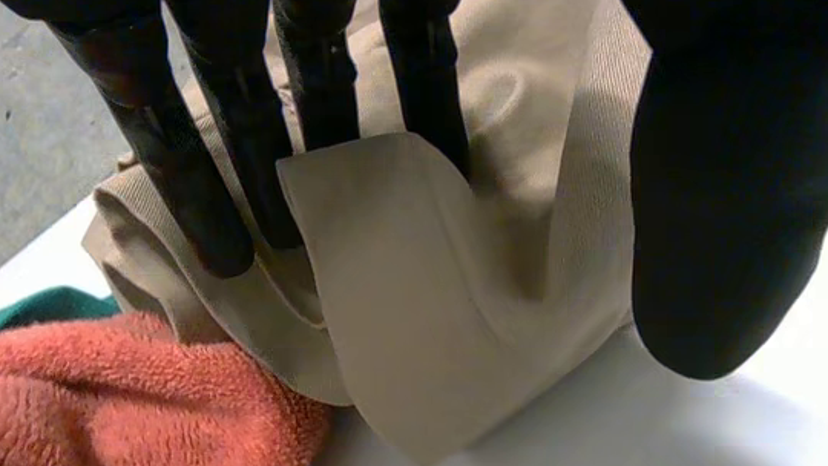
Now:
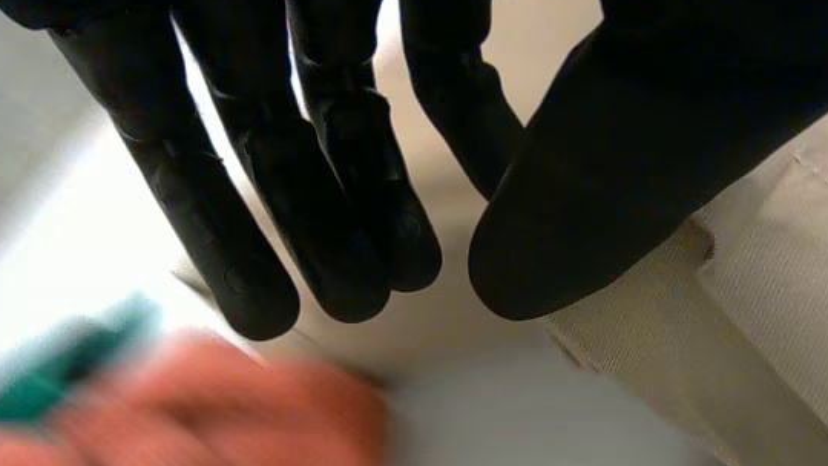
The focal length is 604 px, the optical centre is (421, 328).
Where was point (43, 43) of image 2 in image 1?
hidden
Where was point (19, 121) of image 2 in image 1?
[101, 107]
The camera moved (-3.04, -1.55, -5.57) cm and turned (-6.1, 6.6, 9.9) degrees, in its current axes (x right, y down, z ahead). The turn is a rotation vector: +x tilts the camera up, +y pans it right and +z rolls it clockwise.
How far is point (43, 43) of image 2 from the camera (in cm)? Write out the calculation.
Same point in image 1: hidden, so can't triangulate
Depth: about 60.4 cm
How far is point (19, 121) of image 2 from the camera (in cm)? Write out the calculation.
Same point in image 1: (101, 107)
Lens distortion: small
Without the rotation = (101, 107) rotated by (6.1, -6.6, -9.9) degrees = (-56, 84)
Shift in x = -56 - 19 = -75 px
Pixels from centre = -56 - 421 = -477 px
Depth = (focal length * move right - pixels from centre * move ahead) / shift = (604 * (-3.04) - (-477) * (-5.57)) / (-75) = (-1836.16 - 2656.89) / (-75) = -4493.05 / (-75) = 59.9 cm
